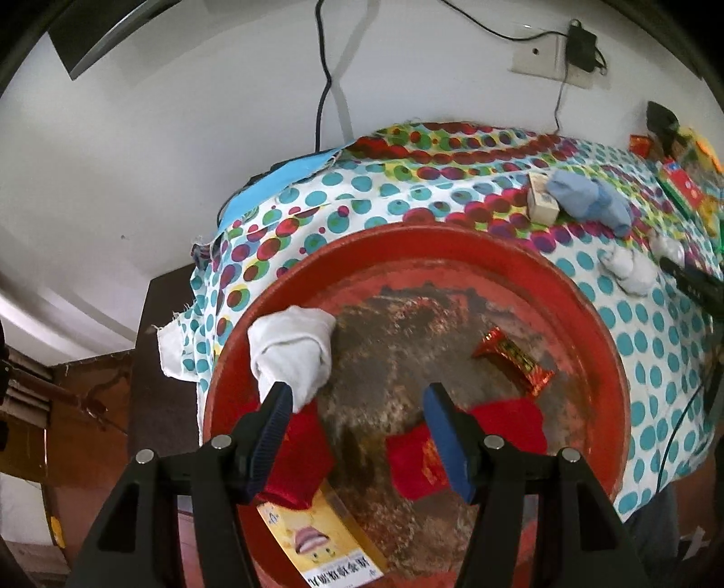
Which has more distance from the camera: the yellow card near x=326, y=543 or the small box near x=541, y=199?
=> the small box
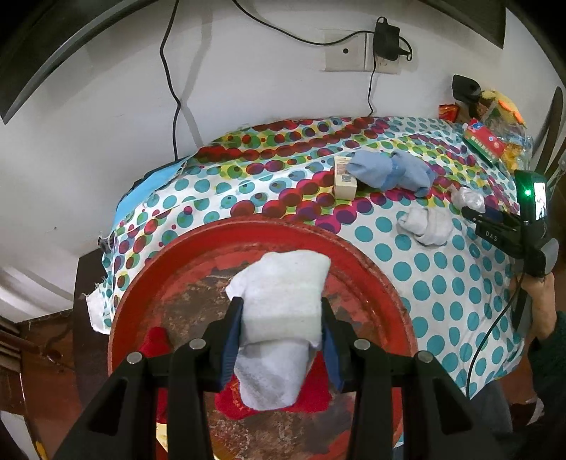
Which has more distance from the camera: the round red tray near x=375, y=280 or the white sock near x=283, y=311?
=> the round red tray
